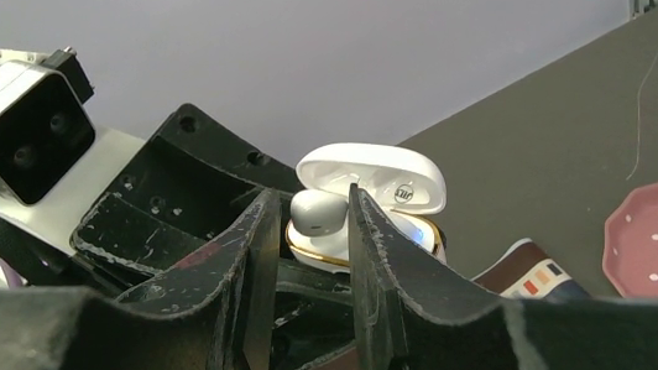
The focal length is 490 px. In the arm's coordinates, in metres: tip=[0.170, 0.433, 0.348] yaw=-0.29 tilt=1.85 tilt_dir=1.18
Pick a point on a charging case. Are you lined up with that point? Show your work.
Charging case: pixel (406, 185)
Spot straight below the gripper: (320, 210)
Gap right in the image ~ 0.027 m
Gap up in the image ~ 0.008 m
Image right, in the arm's axes = (cos(yaw), sin(yaw)) = (cos(-0.29), sin(-0.29)) = (0.958, -0.286)
Image up, in the arm's axes = (-sin(yaw), cos(yaw)) = (0.286, 0.958)
Move = gap right * image right + gap up * image up = 0.027 * (0.958, -0.286) + 0.008 * (0.286, 0.958) = (0.028, 0.000) m
Goal = tip + move = (0.170, 0.433) + (0.028, 0.000) = (0.198, 0.433) m
Distance to move = sqrt(0.028**2 + 0.000**2) = 0.028 m
Lined up (within 0.02 m)? 0.028 >= 0.02, so no
